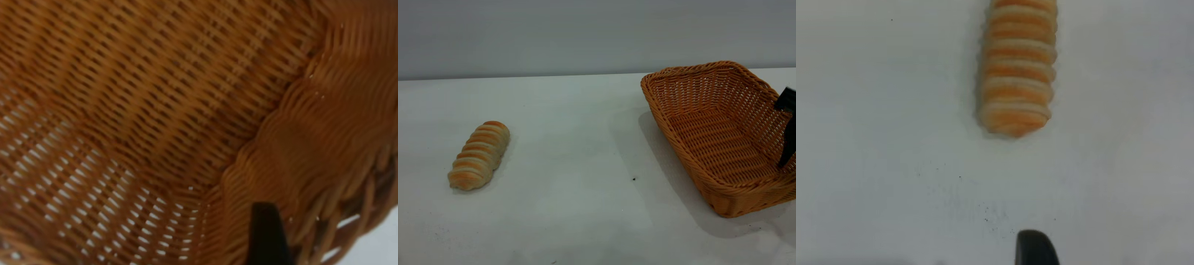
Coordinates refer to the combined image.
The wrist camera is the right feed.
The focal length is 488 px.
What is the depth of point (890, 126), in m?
0.413
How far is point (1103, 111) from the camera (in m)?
0.443
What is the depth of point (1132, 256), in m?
0.411
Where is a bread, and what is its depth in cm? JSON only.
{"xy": [1018, 55], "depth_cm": 40.8}
